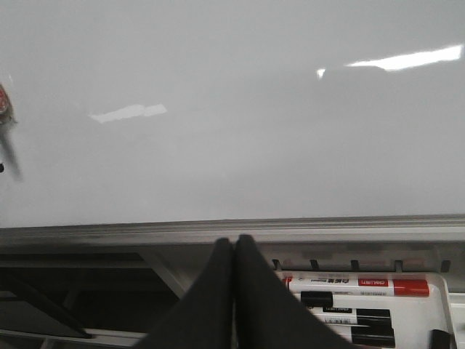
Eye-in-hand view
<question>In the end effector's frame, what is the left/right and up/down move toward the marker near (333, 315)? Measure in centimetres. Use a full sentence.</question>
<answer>The sideways and vertical offset from the gripper's axis to the marker near (333, 315) is 9.7 cm to the right and 18.9 cm down.</answer>
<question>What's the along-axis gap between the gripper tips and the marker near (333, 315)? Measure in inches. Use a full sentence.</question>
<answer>To be level with the marker near (333, 315), the gripper must still advance 7.0 in.</answer>
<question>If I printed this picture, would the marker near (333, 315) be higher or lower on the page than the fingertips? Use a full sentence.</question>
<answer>The marker near (333, 315) is lower in the picture.</answer>
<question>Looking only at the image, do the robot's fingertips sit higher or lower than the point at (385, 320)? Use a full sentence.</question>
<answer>The robot's fingertips are higher in the image.</answer>
